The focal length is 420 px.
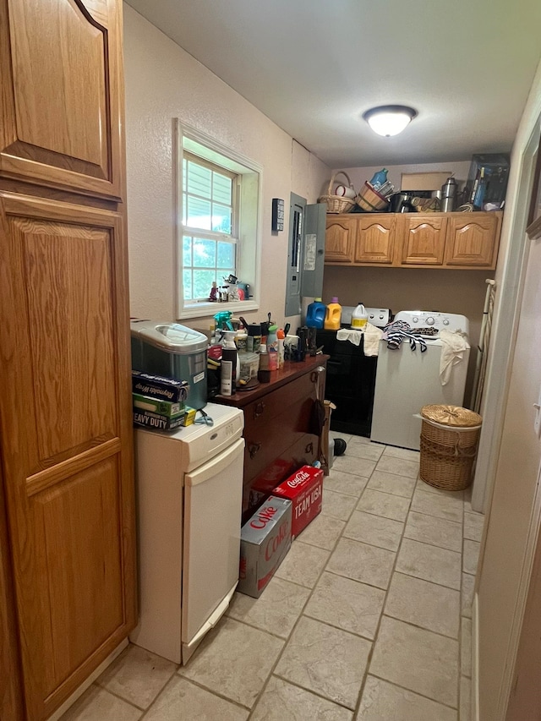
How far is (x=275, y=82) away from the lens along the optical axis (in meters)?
2.35

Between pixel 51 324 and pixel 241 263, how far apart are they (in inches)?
78.2

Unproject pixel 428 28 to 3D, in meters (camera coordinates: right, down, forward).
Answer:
(0.69, -1.44, 1.81)

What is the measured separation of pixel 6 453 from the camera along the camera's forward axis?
1038 millimetres

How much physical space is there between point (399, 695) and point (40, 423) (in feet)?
5.01

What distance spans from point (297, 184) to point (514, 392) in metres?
2.66

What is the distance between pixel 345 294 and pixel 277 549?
2.94 metres

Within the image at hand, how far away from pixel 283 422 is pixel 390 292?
242 centimetres

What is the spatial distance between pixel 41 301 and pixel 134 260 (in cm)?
88

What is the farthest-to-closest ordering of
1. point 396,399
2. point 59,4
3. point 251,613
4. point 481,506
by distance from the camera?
1. point 396,399
2. point 481,506
3. point 251,613
4. point 59,4

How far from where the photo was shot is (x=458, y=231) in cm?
352

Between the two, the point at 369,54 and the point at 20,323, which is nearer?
the point at 20,323

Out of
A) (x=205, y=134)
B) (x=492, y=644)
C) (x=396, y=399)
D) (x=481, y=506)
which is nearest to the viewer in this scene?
(x=492, y=644)

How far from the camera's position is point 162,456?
57.1 inches

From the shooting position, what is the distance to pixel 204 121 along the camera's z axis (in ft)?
7.39

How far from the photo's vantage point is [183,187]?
7.75ft

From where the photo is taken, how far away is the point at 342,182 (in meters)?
4.18

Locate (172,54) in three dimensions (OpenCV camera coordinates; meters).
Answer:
(-0.47, -1.45, 1.98)

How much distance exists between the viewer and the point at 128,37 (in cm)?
174

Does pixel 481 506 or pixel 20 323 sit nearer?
pixel 20 323

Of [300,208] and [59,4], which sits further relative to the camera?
[300,208]

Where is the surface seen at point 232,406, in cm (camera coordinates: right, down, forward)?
(-17, 20, 182)

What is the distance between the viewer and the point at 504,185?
3387 millimetres
